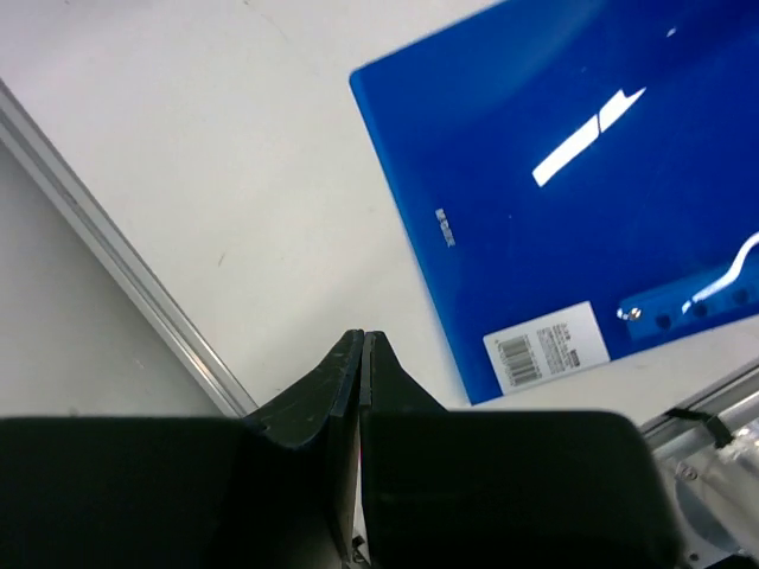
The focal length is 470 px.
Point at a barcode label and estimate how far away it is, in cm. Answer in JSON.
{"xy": [523, 370], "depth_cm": 31.5}
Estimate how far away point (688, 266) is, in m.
0.28
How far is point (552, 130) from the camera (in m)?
0.28
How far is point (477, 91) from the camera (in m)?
0.29
